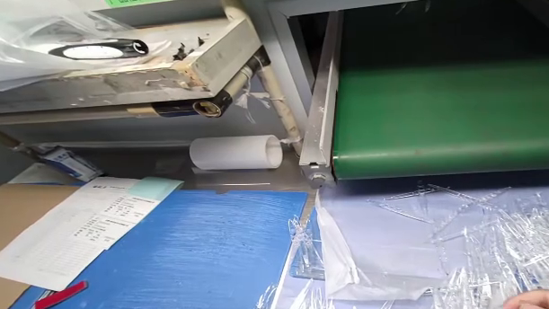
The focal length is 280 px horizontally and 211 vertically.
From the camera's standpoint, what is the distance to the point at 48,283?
55.3 cm

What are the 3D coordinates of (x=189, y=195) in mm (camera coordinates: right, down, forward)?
(-170, 118, 639)

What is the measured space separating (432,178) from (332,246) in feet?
0.802

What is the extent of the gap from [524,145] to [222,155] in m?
0.515

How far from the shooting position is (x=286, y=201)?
533 mm

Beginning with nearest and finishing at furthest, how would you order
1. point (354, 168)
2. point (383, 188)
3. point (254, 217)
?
point (354, 168) < point (383, 188) < point (254, 217)

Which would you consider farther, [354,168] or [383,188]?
[383,188]

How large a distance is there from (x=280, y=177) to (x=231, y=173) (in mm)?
112

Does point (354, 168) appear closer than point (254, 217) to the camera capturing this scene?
Yes

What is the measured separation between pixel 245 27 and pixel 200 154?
31.9 cm

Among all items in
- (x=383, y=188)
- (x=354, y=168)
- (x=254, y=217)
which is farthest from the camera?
(x=254, y=217)

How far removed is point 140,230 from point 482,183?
642 mm

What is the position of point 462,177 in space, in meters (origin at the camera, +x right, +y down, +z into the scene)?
(0.330, 0.049, 0.441)

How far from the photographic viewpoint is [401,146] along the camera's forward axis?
37.0cm

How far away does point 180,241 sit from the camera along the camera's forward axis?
0.533 meters

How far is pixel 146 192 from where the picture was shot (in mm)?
691

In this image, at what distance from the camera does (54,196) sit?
771 millimetres

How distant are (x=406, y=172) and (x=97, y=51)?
1.496 feet

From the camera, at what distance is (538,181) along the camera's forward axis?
0.390 metres

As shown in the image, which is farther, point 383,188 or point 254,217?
point 254,217

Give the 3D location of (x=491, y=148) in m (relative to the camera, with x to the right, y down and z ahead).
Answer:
(0.281, -0.016, 0.325)

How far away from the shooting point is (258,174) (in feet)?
2.042

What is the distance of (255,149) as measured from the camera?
23.21 inches
